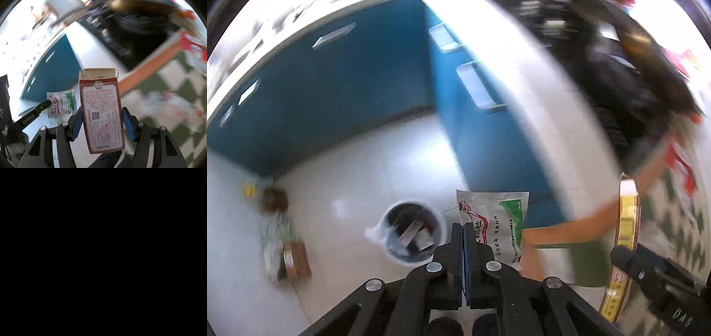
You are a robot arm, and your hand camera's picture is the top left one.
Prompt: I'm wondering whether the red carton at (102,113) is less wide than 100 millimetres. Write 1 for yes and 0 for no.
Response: 1

